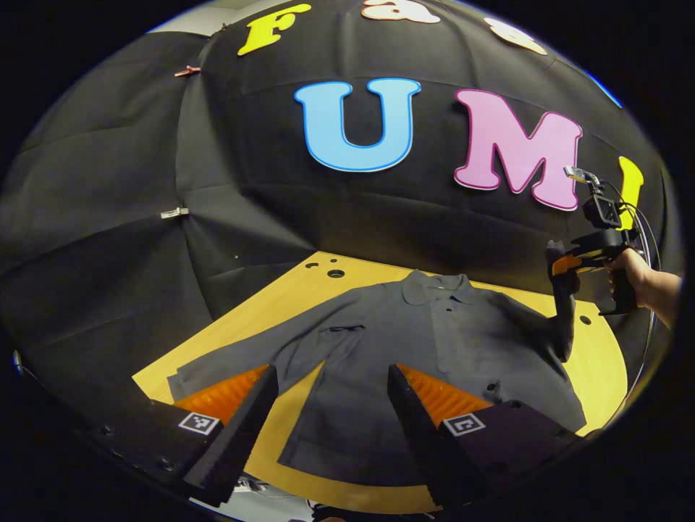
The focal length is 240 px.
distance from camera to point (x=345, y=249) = 0.78 m.
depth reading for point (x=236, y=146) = 0.65 m.
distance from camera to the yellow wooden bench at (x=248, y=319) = 0.48 m.
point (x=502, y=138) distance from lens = 0.36 m.
